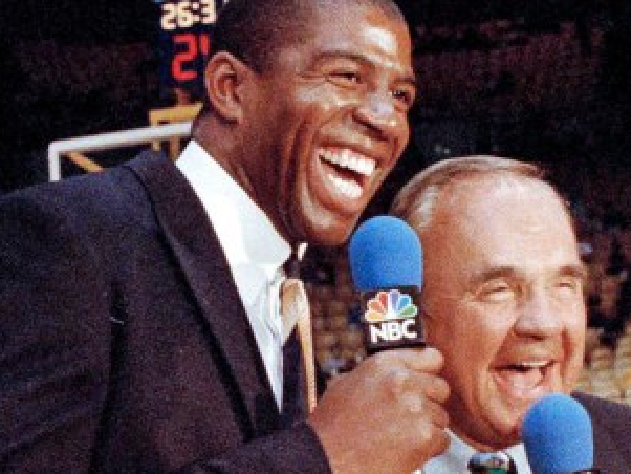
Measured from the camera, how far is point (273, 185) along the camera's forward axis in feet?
5.52

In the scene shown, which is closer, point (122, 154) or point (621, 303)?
point (122, 154)

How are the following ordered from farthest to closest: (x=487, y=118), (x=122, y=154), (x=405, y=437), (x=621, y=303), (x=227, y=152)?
1. (x=487, y=118)
2. (x=621, y=303)
3. (x=122, y=154)
4. (x=227, y=152)
5. (x=405, y=437)

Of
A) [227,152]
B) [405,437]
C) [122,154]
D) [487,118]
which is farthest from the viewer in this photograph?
[487,118]

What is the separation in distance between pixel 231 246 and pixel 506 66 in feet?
76.4

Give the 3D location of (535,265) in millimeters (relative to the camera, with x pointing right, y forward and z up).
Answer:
(246, 1892, -32)

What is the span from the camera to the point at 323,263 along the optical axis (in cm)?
2125

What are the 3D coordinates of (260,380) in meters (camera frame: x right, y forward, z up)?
(-0.05, 1.55, -0.13)

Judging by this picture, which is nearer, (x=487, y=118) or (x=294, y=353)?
(x=294, y=353)

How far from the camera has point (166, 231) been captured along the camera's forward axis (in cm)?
157

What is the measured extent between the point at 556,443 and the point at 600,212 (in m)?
20.9

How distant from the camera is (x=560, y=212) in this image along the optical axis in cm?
196

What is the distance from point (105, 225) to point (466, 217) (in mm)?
527

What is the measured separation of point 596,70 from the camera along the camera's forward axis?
2434 cm

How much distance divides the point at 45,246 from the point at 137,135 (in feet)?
19.4

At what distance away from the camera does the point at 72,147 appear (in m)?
8.16

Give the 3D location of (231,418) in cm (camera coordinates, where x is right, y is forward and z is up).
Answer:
(-8, 151, -16)

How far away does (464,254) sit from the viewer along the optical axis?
6.21ft

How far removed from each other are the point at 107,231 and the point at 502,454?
24.0 inches

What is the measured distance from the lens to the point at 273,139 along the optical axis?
1676mm

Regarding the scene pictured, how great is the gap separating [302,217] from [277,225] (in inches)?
1.7

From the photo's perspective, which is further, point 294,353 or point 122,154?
point 122,154

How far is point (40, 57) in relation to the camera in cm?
2259
